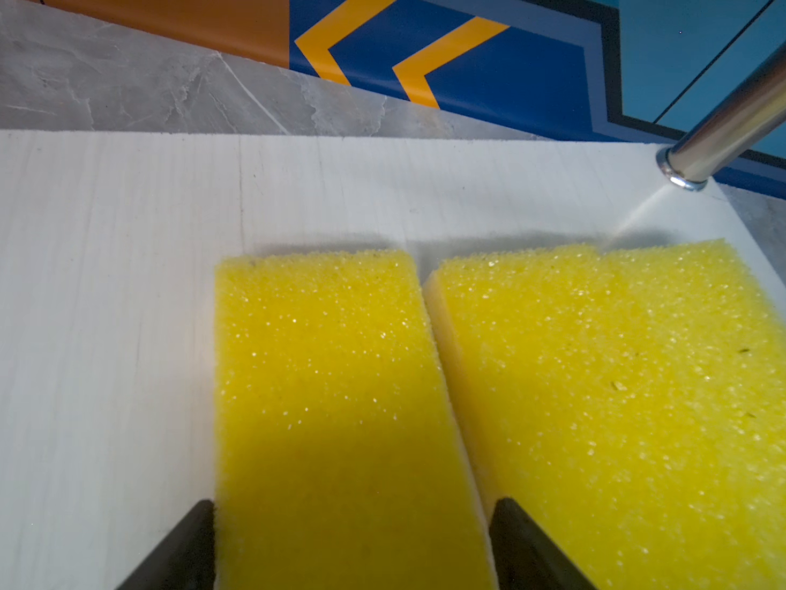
Of the two objects the wider yellow sponge at [639, 417] and the narrow yellow sponge at [332, 390], which is at the greater distance from the gripper's fingertips?
Answer:
wider yellow sponge
Can you tell me if the narrow yellow sponge at [332, 390] is right or left of the chrome post at [761, 94] in this shot?
Answer:
left
The chrome post at [761, 94] doesn't move, so does the narrow yellow sponge at [332, 390] have to travel farther from the camera or closer to the camera to get to it?
Answer:
farther
In the image, does the chrome post at [761, 94] appear up or down from the wider yellow sponge at [639, 417]?
Answer:
up
